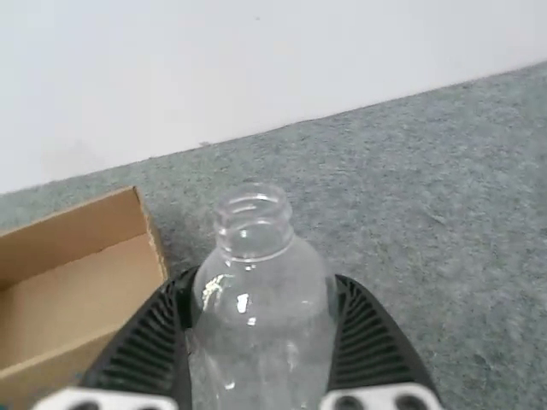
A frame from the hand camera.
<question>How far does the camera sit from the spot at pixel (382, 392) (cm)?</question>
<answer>about 7.6 cm</answer>
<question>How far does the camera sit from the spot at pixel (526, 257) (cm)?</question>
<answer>about 28.6 cm</answer>
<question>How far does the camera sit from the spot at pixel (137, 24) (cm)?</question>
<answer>about 40.0 cm</answer>
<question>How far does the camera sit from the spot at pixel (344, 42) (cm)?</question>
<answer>about 44.9 cm</answer>
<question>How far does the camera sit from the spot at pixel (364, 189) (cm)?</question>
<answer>about 37.8 cm</answer>
